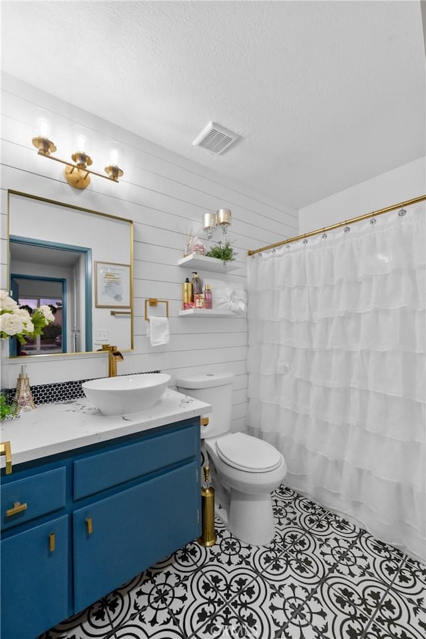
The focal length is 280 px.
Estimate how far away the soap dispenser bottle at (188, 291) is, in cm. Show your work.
Edge pixels: (187, 277), (187, 309)
Actual size ≈ 22.5 cm
Apparent size = 309 − 277 = 32 px
Distance = focal length × actual size / apparent size = 280 × 22.5 / 32 = 196.9 cm
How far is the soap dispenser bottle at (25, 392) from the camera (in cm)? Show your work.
Edge pixels: (21, 365), (31, 410)
Actual size ≈ 21.8 cm
Apparent size = √((31 − 21)² + (410 − 365)²) = 46 px
Distance = focal length × actual size / apparent size = 280 × 21.8 / 46 = 132.7 cm
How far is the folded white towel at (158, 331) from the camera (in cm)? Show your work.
Edge pixels: (158, 316), (158, 346)
Actual size ≈ 19.5 cm
Apparent size = 346 − 316 = 30 px
Distance = focal length × actual size / apparent size = 280 × 19.5 / 30 = 182.0 cm
